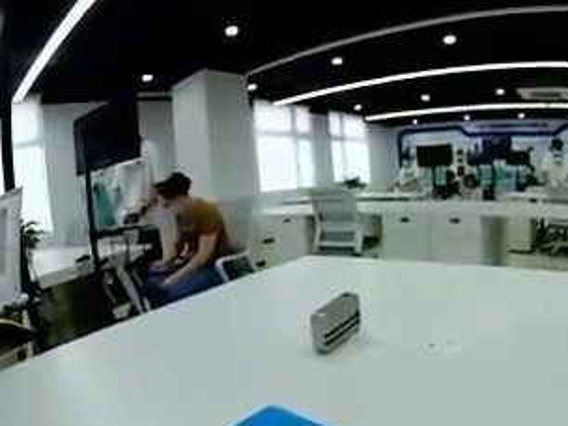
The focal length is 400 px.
Query: Farther one, the point at (342, 204) or the point at (357, 109)?
Result: The point at (357, 109) is further away.
Query: What distance is the point at (458, 38) from the camera at?
Result: I'd say 3.80m.
Query: Which has the larger depth value, the point at (367, 335) or the point at (391, 389)?
Result: The more distant is the point at (367, 335).
